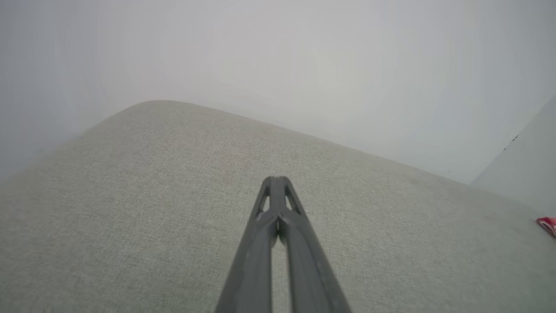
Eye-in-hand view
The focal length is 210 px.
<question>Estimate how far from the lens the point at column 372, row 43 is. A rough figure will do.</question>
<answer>Roughly 518 mm from the viewpoint.</answer>
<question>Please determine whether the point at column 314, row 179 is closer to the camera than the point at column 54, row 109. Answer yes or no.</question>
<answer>Yes.</answer>
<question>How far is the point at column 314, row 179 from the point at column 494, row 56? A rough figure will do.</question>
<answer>About 594 mm, straight-line.</answer>
